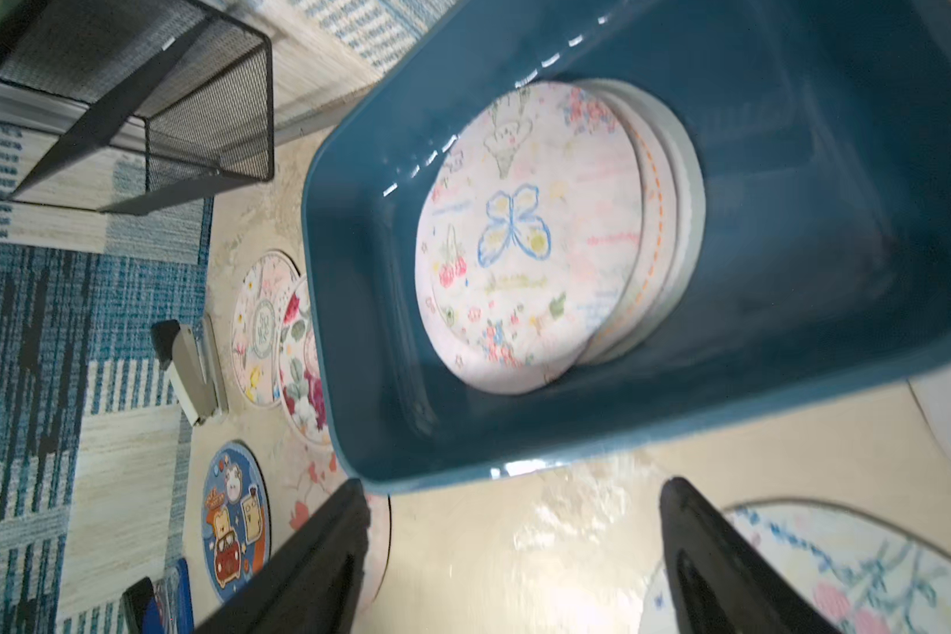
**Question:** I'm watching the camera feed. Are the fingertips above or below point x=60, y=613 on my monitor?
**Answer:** above

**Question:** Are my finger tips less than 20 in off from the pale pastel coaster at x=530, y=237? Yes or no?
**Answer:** yes

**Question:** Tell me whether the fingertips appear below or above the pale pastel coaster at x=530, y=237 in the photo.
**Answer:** below

